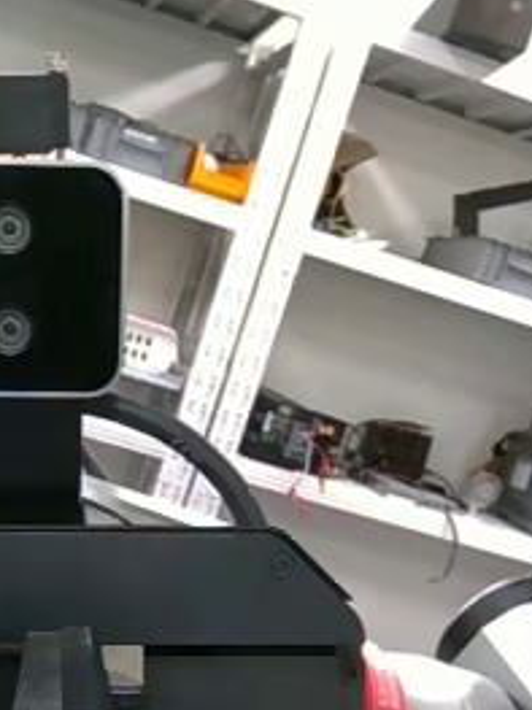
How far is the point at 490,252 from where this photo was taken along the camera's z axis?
2703 mm

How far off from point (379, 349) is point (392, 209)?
1.279 ft

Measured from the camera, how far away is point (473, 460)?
3.088 meters

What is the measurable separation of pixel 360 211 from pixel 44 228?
2.664m

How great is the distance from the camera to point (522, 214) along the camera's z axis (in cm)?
300.9

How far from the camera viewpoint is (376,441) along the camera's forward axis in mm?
2908

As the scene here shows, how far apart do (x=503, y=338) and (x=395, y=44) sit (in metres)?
0.972

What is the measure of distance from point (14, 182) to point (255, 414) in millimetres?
2448

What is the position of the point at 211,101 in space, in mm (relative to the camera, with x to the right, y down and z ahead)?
(-146, -643, 2825)

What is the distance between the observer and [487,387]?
3078mm

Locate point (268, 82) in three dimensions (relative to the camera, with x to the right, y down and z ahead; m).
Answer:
(-0.002, -0.658, 2.718)

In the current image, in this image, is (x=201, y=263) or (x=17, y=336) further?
(x=201, y=263)

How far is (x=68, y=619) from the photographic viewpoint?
17.0 centimetres

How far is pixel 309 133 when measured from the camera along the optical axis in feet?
8.154

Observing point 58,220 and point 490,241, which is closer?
point 58,220

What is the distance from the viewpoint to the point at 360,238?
2680mm

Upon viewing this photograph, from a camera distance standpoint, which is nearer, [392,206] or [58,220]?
[58,220]

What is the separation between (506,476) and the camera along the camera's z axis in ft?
9.752

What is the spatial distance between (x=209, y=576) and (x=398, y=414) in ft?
9.451

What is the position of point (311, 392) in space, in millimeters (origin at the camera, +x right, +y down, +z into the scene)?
(121, 110, 2977)

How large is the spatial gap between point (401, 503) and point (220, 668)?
2558 mm
